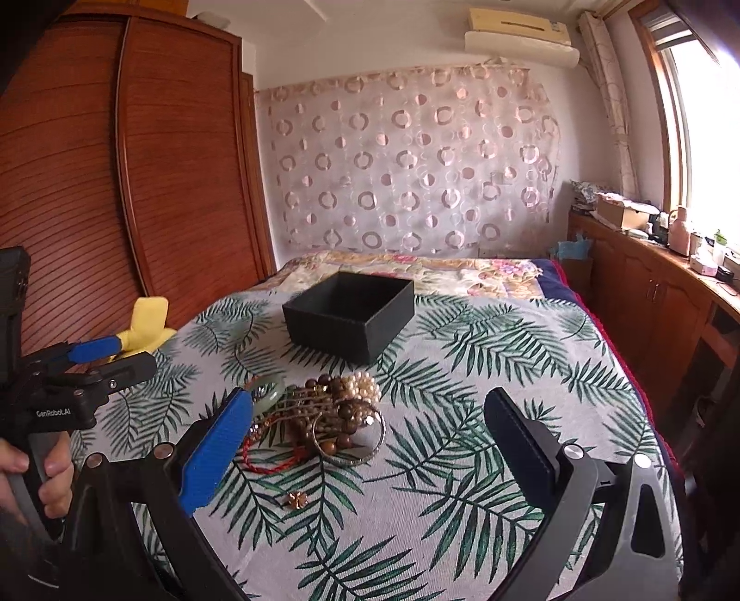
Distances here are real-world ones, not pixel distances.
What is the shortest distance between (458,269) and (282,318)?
1079 millimetres

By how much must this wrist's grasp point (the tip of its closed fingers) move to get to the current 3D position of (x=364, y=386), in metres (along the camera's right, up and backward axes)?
(-0.006, -0.033, -0.133)

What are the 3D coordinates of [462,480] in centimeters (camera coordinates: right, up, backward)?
(7.1, -12.8, -18.1)

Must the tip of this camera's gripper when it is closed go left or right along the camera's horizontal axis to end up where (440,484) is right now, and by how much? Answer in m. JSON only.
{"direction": "right", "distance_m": 0.053}

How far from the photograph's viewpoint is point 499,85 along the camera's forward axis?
139.7 centimetres

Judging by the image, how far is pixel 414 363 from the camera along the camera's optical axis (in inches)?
12.43

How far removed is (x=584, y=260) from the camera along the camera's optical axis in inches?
55.86

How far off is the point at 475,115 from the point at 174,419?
2.249 metres

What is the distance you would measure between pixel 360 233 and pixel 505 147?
4.346 ft

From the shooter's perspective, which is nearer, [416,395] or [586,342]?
[416,395]

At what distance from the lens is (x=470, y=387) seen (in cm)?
27.0

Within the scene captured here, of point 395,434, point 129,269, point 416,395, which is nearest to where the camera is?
point 395,434

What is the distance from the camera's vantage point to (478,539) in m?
0.135

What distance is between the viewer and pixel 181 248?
3.035ft

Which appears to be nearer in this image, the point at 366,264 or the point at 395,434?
the point at 395,434

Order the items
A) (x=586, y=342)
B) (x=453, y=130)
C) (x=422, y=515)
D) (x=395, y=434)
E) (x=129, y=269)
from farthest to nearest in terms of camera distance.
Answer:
1. (x=453, y=130)
2. (x=129, y=269)
3. (x=586, y=342)
4. (x=395, y=434)
5. (x=422, y=515)

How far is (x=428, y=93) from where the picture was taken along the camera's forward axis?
158.0 cm

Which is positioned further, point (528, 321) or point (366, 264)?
point (366, 264)

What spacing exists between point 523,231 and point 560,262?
475 mm

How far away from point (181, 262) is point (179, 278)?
0.206ft

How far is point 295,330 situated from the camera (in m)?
0.358

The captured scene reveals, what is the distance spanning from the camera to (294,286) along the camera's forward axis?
1238 millimetres

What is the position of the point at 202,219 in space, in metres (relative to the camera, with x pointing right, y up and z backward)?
(-0.711, 0.397, -1.025)

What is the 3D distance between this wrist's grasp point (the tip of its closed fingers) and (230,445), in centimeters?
6.8

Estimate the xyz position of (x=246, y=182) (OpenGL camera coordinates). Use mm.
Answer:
(-628, 665, -1262)

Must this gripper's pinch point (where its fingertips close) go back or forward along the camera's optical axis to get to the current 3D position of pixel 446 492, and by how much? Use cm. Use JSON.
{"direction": "forward", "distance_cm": 4.5}

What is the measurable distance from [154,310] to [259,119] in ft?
7.026
